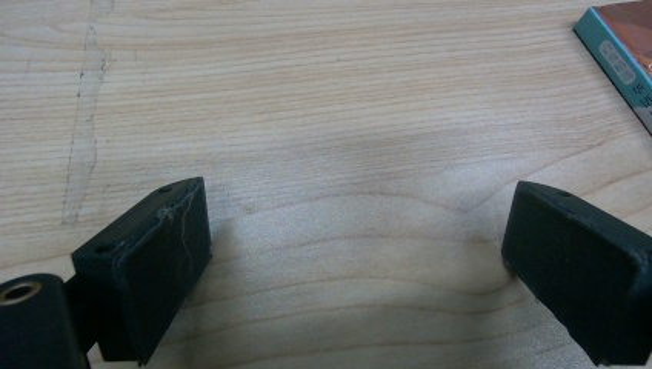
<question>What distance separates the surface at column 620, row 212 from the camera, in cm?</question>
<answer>10.5</answer>
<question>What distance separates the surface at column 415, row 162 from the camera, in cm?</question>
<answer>11.3</answer>
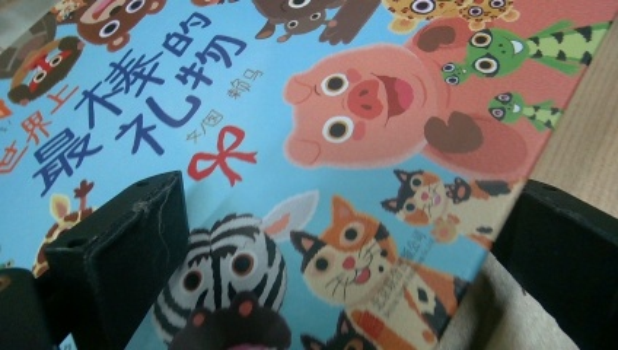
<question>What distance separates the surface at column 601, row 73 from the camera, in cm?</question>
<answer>13.8</answer>
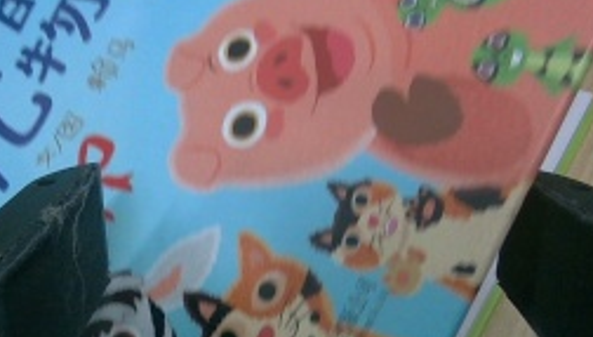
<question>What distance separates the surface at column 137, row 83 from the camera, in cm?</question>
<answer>12.4</answer>
